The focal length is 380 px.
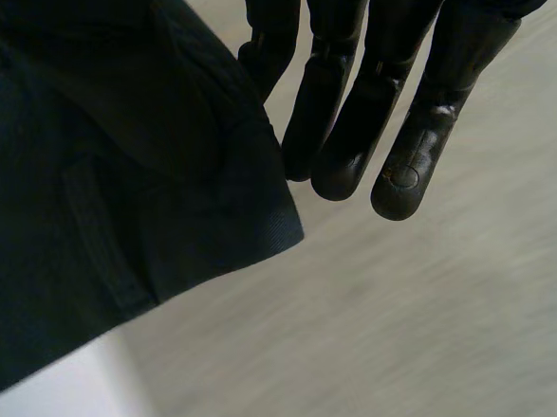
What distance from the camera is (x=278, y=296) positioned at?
1.922 ft

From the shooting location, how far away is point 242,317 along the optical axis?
1.922ft

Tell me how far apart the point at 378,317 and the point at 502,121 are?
373mm

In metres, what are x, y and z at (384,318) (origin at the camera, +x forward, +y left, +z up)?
(0.559, -0.160, -0.166)

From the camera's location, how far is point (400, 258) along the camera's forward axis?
0.575 metres

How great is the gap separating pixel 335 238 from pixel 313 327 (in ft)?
0.464

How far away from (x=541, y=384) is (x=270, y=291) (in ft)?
1.329

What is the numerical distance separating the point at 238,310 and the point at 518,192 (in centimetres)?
47.3

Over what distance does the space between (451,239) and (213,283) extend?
1.247ft

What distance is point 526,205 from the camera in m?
0.567

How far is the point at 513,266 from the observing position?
553 millimetres

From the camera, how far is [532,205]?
56.6cm

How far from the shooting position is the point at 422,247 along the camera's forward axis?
57.5 centimetres

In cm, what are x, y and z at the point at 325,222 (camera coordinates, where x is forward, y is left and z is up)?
(60.1, -7.6, -2.2)

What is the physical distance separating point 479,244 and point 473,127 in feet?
0.629

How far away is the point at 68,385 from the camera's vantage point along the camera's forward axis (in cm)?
48.8

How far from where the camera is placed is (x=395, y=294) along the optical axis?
1.854ft

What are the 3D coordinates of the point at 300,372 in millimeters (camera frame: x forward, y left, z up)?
(557, -33, -247)
